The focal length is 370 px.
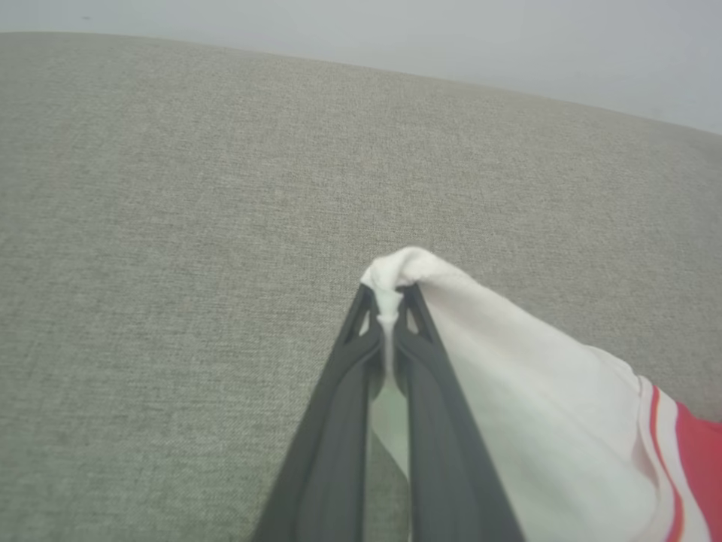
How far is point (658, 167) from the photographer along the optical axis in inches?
10.88

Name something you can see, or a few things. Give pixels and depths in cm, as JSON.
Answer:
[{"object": "pale wall", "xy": [453, 37], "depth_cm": 46.8}]

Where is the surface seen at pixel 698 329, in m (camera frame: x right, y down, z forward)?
(0.185, 0.033, 0.178)

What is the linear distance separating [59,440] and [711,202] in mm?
415

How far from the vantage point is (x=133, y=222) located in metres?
0.189

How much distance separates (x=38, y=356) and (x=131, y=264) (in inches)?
1.89

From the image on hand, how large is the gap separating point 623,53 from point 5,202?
0.670m

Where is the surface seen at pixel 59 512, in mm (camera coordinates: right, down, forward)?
(-96, 77, 123)

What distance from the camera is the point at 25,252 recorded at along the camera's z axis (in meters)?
0.175

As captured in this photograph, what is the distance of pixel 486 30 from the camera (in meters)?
0.458

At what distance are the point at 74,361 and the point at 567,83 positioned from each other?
629 millimetres

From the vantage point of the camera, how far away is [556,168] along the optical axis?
254 mm

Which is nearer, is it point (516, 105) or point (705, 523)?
point (705, 523)

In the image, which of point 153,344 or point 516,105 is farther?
point 516,105

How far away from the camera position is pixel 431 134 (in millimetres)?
265

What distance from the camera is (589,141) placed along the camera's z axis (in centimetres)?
29.0

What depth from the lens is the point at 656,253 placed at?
20.9cm

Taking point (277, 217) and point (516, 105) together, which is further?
point (516, 105)
